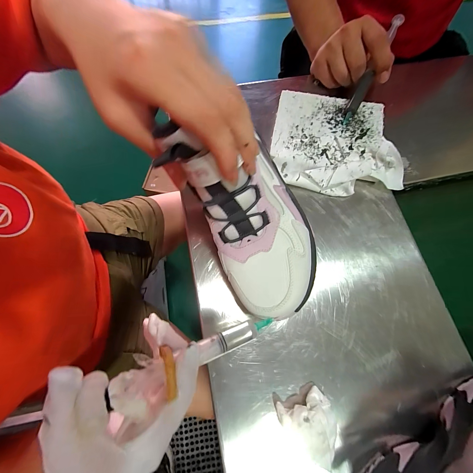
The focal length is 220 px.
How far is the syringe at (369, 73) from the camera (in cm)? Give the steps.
Endpoints: (400, 13), (343, 124)
True size ~ 18.4 cm
Apparent size = sqrt((400 - 343)**2 + (124 - 13)**2) = 125 px
Distance = focal length * true size / apparent size = 220 * 18.4 / 125 = 32.4 cm
